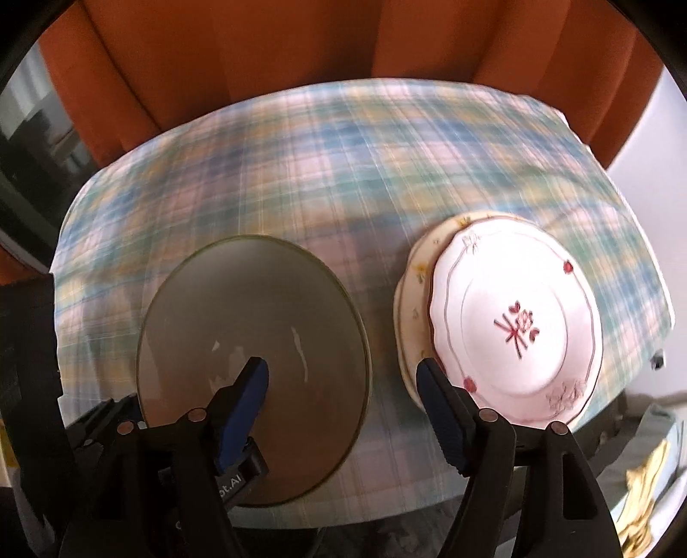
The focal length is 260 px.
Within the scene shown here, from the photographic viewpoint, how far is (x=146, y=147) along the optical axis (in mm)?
340

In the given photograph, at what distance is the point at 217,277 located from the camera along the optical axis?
0.126 m

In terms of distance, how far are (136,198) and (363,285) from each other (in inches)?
14.12

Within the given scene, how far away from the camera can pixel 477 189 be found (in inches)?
10.53

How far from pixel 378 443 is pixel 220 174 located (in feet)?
1.127

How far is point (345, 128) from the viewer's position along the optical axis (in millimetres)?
317

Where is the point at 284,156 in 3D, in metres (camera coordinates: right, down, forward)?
(-0.072, -0.175, 0.297)

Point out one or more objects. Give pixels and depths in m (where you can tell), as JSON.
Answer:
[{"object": "cream plate", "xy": [414, 292], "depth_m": 0.177}, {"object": "dark window", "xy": [26, 142]}]

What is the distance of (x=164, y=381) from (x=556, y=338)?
28.7cm

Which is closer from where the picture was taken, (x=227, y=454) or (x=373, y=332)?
(x=227, y=454)

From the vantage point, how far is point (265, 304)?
0.123 m

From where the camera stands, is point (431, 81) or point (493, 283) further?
point (431, 81)

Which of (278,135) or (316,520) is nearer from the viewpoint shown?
(316,520)

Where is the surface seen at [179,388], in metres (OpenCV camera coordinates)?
(-0.088, 0.051, 0.118)

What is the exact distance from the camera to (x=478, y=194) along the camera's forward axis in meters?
0.265

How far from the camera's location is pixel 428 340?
162 millimetres

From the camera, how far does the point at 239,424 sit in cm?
7.8

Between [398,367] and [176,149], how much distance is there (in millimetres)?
455
